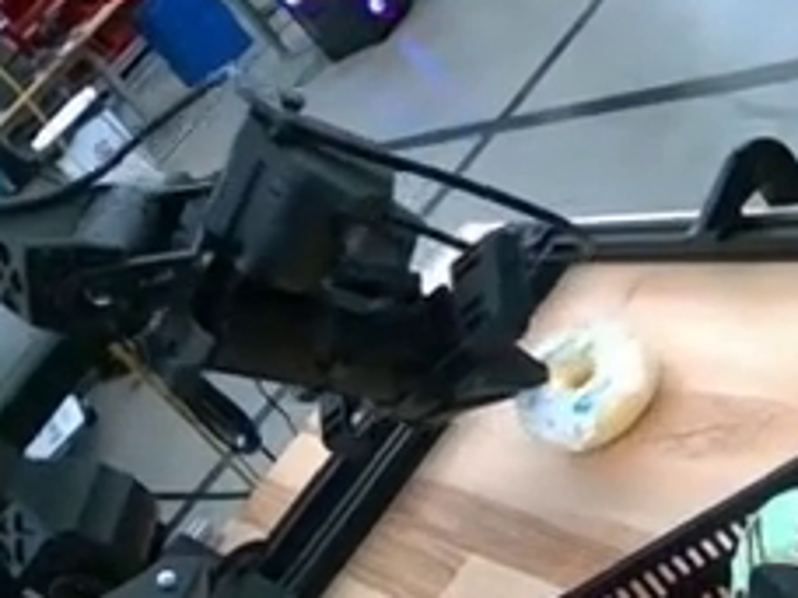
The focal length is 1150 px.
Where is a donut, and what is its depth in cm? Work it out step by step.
Location: (586, 393)
Opposite edges: (569, 448), (610, 325)
Apparent size = sqrt((610 - 569)**2 + (448 - 325)**2) = 130 px
True size ~ 7.7 cm
Depth = focal length * true size / apparent size = 1150 * 7.7 / 130 = 68.1 cm
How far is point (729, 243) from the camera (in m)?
0.666
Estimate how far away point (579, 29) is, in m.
3.646
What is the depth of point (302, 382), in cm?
57.2
